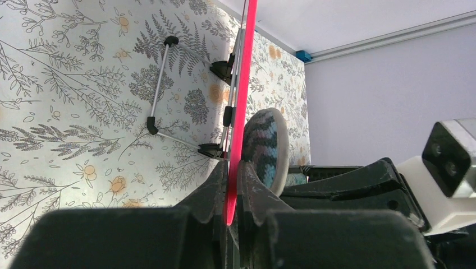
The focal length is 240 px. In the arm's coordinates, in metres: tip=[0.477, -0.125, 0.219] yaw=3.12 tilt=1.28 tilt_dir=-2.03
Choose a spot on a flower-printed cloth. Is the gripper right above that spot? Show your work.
Flower-printed cloth: pixel (85, 159)
Where the gripper would land: (86, 172)
Gap right in the picture ~ -0.002 m
Gap up in the picture ~ 0.014 m
Picture right, in the arm's axes = (cos(yaw), sin(yaw)) = (cos(3.12), sin(3.12)) = (-1.000, 0.022)
Picture up, in the arm's axes = (-sin(yaw), cos(yaw)) = (-0.022, -1.000)
Move = gap right * picture right + gap up * picture up = -0.002 * (-1.000, 0.022) + 0.014 * (-0.022, -1.000) = (0.002, -0.014) m
New position = tip + move = (0.477, -0.125) + (0.002, -0.014) = (0.479, -0.139) m
Length of the move = sqrt(0.002**2 + (-0.014)**2) = 0.014 m
Lined up (within 0.02 m)? 0.014 < 0.02, so yes
